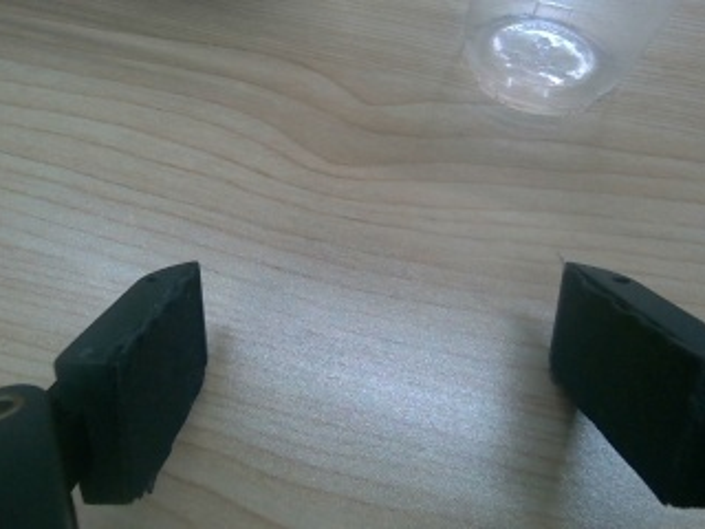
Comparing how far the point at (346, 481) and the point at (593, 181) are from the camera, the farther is the point at (593, 181).
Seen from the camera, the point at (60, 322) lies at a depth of four inches.
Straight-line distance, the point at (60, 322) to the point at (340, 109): four inches.
